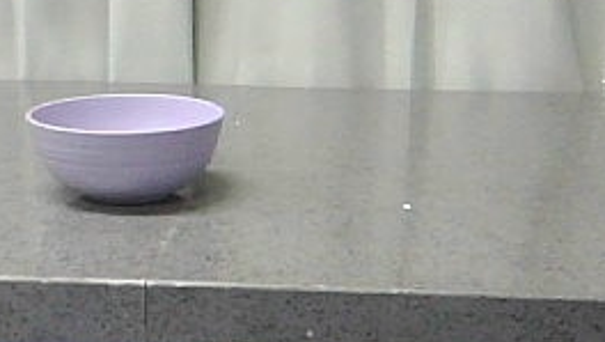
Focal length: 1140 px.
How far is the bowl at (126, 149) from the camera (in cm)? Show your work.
Physical size ≈ 11.3 cm
Edges: (40, 149), (214, 149)
Apparent size = 214 - 40 = 174 px
Depth = focal length · physical size / apparent size = 1140 · 11.3 / 174 = 74.0 cm
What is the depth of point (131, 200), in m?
0.76
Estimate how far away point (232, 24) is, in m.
1.24
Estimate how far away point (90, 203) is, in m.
0.77
